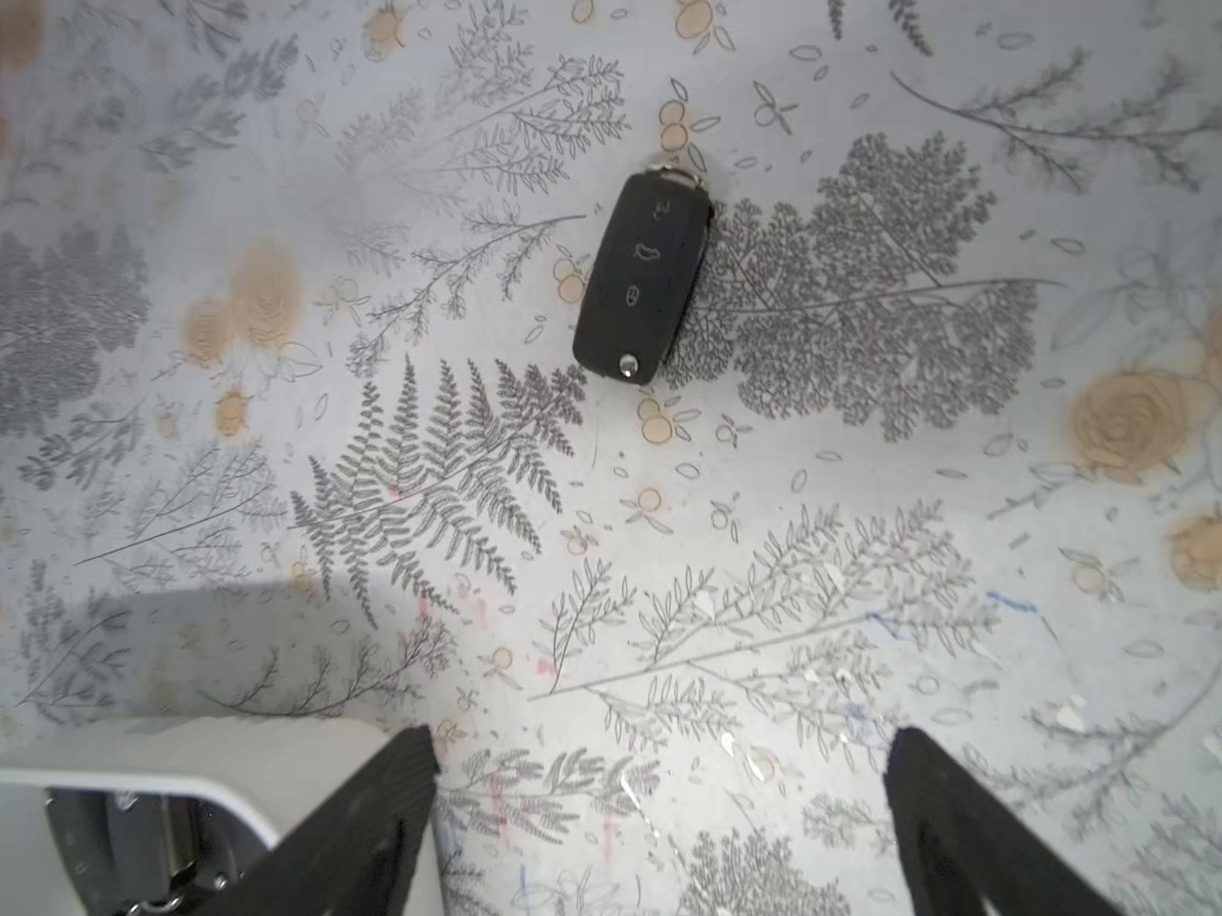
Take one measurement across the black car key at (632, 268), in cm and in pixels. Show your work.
Real span: about 3.5 cm
Endpoints: (596, 256), (694, 290)
Span in pixels = sqrt((694 - 596)^2 + (290 - 256)^2) = 104 px
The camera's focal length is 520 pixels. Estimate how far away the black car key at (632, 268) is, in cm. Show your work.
Distance = focal length * real span / span in pixels = 520 * 3.5 / 104 = 17.5 cm
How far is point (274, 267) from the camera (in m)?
0.236
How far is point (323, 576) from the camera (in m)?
0.236
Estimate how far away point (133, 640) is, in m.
0.274
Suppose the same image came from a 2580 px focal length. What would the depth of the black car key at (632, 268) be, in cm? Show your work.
Distance = focal length * real span / span in pixels = 2580 * 3.5 / 104 = 86.8 cm
